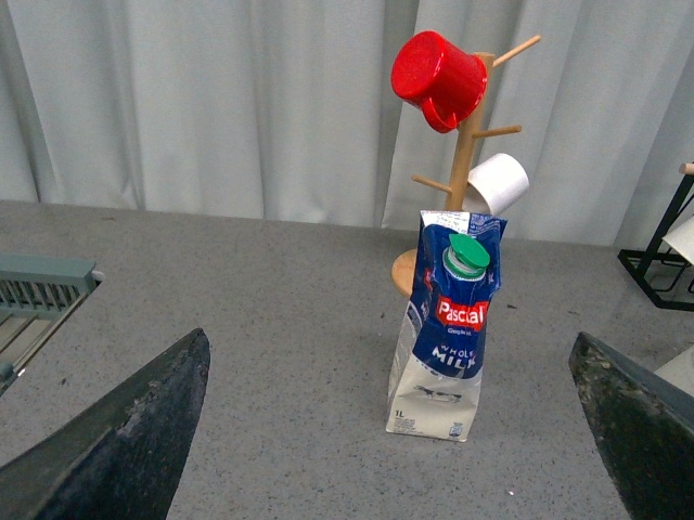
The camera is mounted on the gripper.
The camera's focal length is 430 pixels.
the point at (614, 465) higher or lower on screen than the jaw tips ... Lower.
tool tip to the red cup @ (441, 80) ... 0.36 meters.
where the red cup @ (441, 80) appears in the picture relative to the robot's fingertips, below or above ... Above.
